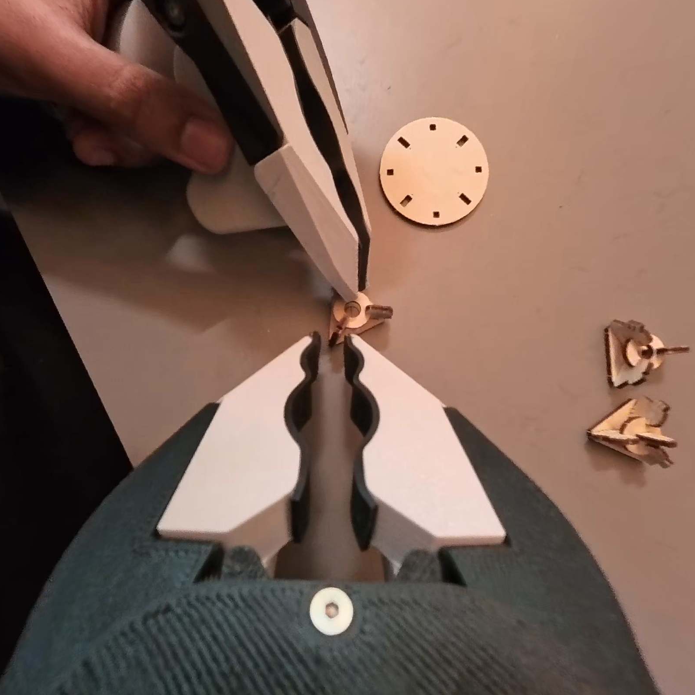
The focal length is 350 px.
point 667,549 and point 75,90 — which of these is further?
point 667,549

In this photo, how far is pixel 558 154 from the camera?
0.187 meters

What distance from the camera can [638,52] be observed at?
0.632ft

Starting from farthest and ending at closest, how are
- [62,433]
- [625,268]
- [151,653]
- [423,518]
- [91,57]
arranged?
[625,268] > [62,433] > [91,57] > [423,518] > [151,653]

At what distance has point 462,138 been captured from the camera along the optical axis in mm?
184

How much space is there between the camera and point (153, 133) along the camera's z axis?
116mm

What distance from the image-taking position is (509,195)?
18.4 cm

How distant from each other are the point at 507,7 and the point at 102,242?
9.22 inches

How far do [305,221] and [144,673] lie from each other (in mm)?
120

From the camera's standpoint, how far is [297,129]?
11.5 centimetres

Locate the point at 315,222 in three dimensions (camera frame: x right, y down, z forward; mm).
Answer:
(-11, -43, 126)

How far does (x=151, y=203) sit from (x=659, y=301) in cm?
25.6

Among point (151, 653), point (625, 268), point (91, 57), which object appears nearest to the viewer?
point (151, 653)

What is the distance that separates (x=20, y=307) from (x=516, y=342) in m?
0.241

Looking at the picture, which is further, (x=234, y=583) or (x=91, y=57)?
(x=91, y=57)

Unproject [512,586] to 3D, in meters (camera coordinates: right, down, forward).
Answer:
(0.026, 0.039, 0.055)

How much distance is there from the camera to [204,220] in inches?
5.63

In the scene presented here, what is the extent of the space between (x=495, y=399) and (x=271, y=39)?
0.166 metres

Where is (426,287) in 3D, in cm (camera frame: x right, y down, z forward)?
(3.9, -2.9, 17.8)

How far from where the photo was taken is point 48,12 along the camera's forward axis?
10.7cm

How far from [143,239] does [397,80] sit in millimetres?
149

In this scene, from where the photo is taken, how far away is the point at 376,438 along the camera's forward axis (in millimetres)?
83
